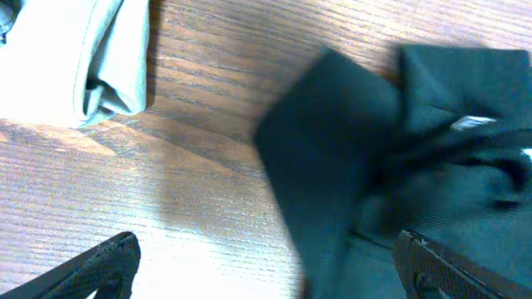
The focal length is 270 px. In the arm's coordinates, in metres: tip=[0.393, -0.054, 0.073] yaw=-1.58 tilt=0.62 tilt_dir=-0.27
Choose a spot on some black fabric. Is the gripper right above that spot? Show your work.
Black fabric: at (365, 166)
Where the gripper would land: (242, 218)
Offset right in the picture ≈ 0.088 m
Offset up in the picture ≈ 0.036 m
Picture right, in the arm's axes = (cos(yaw), sin(yaw)) = (cos(-1.58), sin(-1.58)) = (-0.009, -1.000)
Picture up, in the arm's axes = (-sin(yaw), cos(yaw)) = (1.000, -0.009)
Move = offset right × picture right + offset up × picture up = 0.088 × (-0.009, -1.000) + 0.036 × (1.000, -0.009) = (0.035, -0.088) m
Target = tip + move = (0.393, -0.054) + (0.035, -0.088) = (0.428, -0.142) m
Distance to move = √(0.035² + (-0.088)²) = 0.095 m
Lined up (within 0.02 m)? 0.095 ≥ 0.02, so no
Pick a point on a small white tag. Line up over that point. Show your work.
Small white tag: at (474, 123)
Where the gripper would land: (242, 218)
Offset right in the picture ≈ 0.178 m
Offset up in the picture ≈ 0.072 m
Picture right, in the arm's axes = (cos(yaw), sin(yaw)) = (cos(-1.58), sin(-1.58)) = (-0.009, -1.000)
Picture up, in the arm's axes = (-sin(yaw), cos(yaw)) = (1.000, -0.009)
Move = offset right × picture right + offset up × picture up = 0.178 × (-0.009, -1.000) + 0.072 × (1.000, -0.009) = (0.070, -0.179) m
Target = tip + move = (0.393, -0.054) + (0.070, -0.179) = (0.463, -0.233) m
Distance to move = √(0.070² + (-0.179)²) = 0.192 m
Lined up before moving (within 0.02 m)? 0.192 ≥ 0.02, so no
